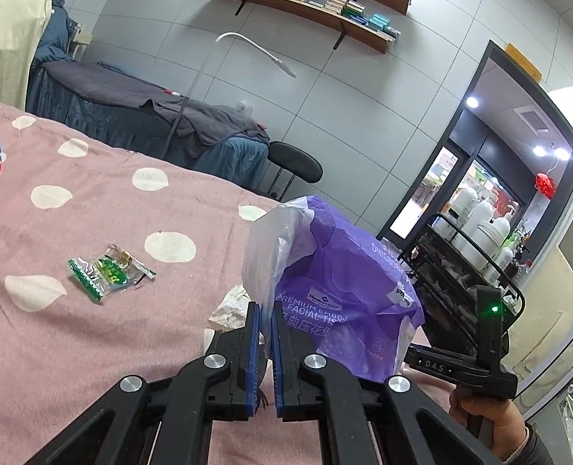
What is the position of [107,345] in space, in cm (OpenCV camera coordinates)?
(-13.9, 8.9, 16.4)

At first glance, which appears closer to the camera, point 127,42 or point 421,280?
point 421,280

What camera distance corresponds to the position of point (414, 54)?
1108 mm

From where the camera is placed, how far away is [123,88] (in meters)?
1.042

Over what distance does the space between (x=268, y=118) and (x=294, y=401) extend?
1.552 metres

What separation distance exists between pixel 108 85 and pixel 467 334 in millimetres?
1890

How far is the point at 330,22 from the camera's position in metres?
1.113

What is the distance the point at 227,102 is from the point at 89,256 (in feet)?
4.882

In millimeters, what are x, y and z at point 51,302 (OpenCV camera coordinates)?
(-193, 57, 155)

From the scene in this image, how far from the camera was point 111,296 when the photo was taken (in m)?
0.215

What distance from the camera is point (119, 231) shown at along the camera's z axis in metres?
0.298

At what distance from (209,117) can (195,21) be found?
3.733 ft

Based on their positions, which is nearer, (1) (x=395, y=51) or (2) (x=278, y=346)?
(2) (x=278, y=346)

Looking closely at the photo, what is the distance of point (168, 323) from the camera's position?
20.6cm

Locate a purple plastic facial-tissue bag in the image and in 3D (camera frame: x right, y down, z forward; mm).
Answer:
(341,280), at (28, 24, 132)

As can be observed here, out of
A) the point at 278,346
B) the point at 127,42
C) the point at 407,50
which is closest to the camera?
the point at 278,346

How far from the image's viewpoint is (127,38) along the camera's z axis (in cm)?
149.7

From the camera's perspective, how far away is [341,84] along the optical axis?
4.208 feet
